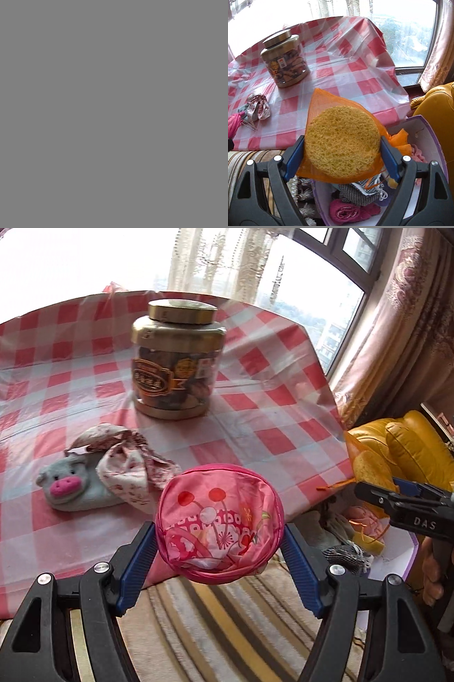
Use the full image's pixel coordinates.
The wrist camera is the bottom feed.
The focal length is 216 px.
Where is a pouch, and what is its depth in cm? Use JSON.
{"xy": [219, 521], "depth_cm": 10.1}
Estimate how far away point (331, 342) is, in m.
1.203
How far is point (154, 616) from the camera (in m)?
0.135
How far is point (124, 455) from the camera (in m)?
0.222
